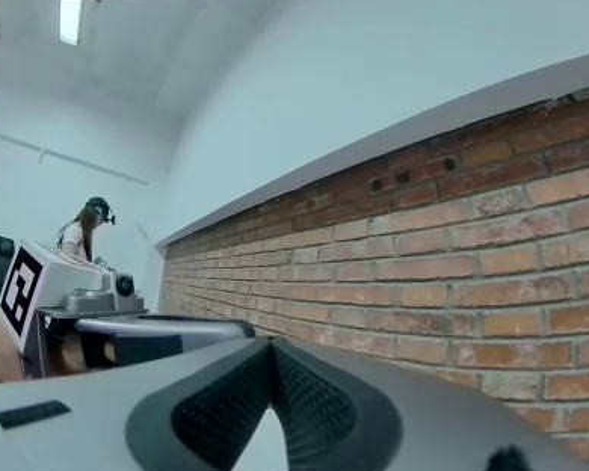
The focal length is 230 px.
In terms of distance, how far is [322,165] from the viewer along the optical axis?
2.073 ft

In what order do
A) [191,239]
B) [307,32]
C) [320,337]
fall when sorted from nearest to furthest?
[320,337] < [307,32] < [191,239]

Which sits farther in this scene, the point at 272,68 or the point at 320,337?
the point at 272,68

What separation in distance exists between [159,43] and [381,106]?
239.3cm

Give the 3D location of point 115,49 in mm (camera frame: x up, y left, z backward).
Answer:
(1926, 1791, -1486)

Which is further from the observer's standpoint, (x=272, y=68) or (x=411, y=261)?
(x=272, y=68)

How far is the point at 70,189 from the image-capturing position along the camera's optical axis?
5.532 ft

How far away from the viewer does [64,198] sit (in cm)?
163.4

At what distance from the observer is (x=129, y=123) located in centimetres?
218.4

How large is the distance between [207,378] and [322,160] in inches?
23.90

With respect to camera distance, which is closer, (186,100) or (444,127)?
(444,127)

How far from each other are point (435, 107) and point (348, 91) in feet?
0.872

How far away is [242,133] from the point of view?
1.010m

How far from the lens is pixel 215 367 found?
7.6cm

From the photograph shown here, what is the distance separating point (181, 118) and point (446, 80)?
3115 millimetres

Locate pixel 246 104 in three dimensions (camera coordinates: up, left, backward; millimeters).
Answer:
(685, 239, -1066)

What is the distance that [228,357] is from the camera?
0.087m

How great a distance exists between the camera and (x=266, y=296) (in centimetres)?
84.8

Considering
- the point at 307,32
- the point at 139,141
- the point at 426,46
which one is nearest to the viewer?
the point at 426,46

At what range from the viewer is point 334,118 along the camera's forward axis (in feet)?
1.902

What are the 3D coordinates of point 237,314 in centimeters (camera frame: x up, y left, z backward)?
(-35.4, 24.6, -96.0)

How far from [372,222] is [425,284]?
0.209 m

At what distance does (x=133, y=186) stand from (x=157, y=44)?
1.543 metres
